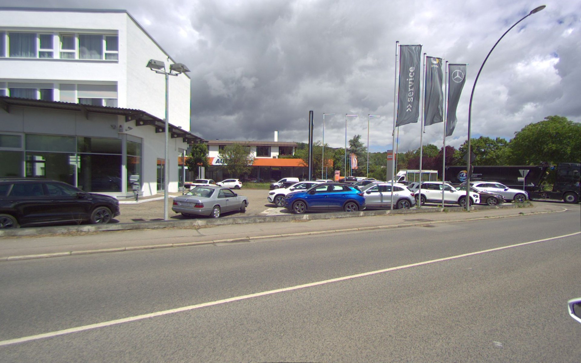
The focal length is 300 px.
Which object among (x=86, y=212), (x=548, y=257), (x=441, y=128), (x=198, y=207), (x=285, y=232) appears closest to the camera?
(x=548, y=257)

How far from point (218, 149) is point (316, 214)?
35.4 metres

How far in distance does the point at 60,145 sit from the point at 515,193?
3256cm

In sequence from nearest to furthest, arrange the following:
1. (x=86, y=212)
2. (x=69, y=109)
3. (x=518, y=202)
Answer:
(x=86, y=212), (x=69, y=109), (x=518, y=202)

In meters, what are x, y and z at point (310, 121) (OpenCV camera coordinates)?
(1.27, -4.34, 21.49)

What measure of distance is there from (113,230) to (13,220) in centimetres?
328

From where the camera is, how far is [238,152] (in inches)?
1751

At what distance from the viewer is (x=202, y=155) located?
1255 inches

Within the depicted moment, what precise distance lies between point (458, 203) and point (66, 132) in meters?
23.3

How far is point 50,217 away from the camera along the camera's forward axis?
934 centimetres

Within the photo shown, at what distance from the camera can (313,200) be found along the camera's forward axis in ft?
50.9

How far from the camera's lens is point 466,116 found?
17575 millimetres

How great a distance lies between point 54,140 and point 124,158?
3614mm

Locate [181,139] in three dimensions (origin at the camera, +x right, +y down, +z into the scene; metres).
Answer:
(-10.67, -4.04, 28.67)

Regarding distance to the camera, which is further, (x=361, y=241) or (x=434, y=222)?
(x=434, y=222)

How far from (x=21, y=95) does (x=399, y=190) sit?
67.2 feet

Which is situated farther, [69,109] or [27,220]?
[69,109]

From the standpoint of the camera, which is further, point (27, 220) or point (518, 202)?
point (518, 202)

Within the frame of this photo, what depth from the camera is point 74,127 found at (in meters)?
17.2

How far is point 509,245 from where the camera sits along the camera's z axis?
24.3 ft

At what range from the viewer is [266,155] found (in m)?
50.8

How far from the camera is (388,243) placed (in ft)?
24.6

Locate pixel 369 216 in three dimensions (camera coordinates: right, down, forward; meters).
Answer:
(3.24, 1.32, 12.64)
